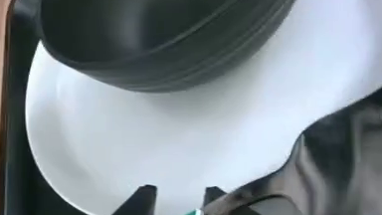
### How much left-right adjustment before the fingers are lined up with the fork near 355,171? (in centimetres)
4.6 right

